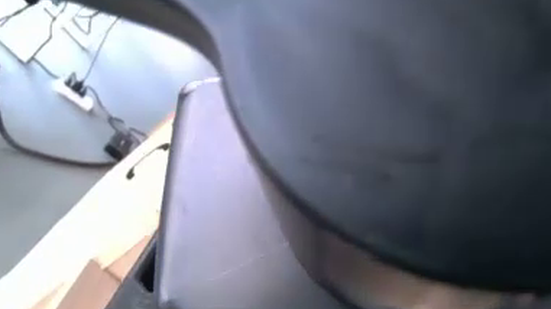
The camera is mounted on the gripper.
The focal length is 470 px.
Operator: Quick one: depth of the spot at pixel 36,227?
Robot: 1.58 m
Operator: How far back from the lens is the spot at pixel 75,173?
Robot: 1.91 m
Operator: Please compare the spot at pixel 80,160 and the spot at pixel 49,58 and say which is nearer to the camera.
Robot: the spot at pixel 80,160
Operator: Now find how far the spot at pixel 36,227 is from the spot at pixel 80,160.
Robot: 0.45 m
